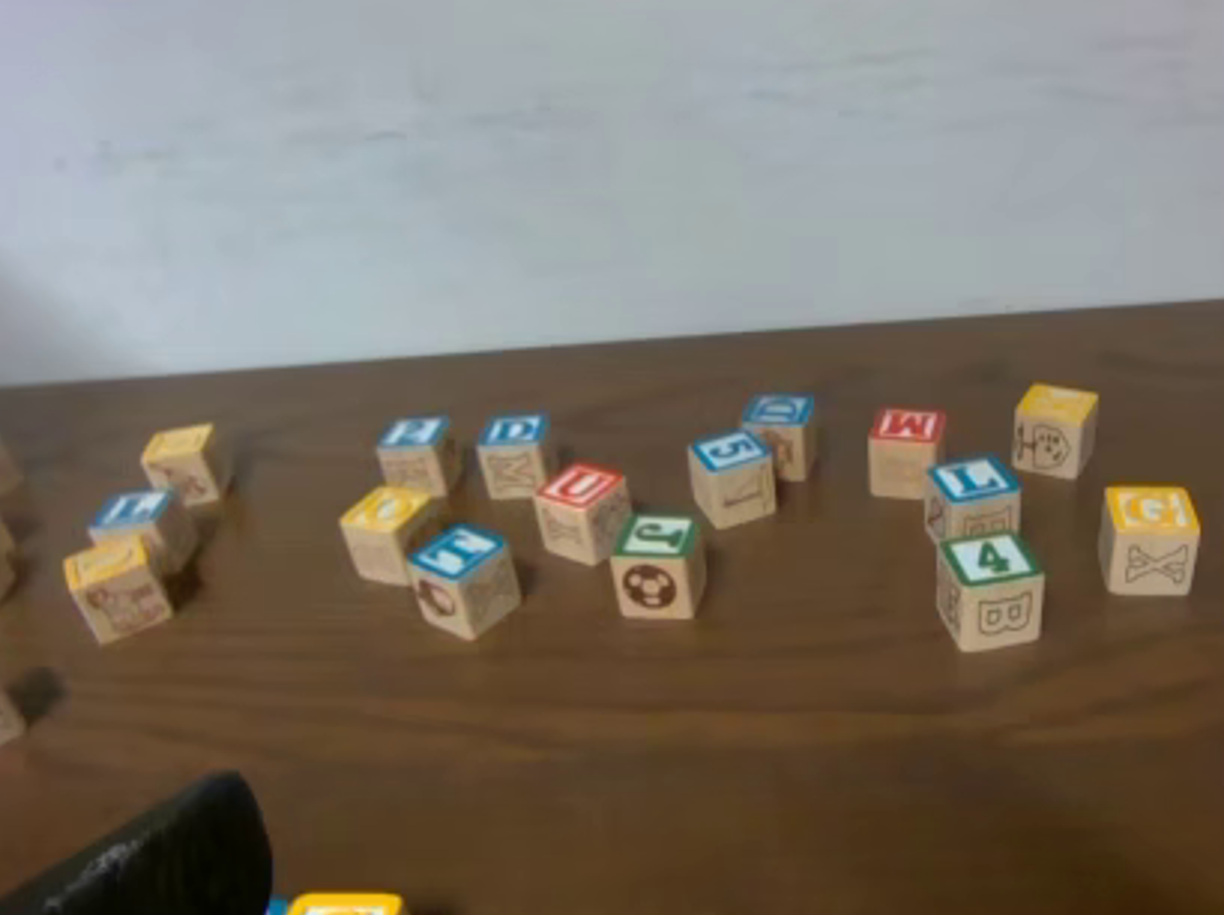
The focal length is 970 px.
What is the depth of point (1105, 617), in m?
0.362
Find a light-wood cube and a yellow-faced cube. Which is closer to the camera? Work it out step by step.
Light-wood cube: at (1150, 527), depth ≈ 35.7 cm
Yellow-faced cube: at (1057, 411), depth ≈ 43.6 cm
Comparison: 35.7 < 43.6
Closer: light-wood cube
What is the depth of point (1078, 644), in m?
0.351
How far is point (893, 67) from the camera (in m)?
0.544
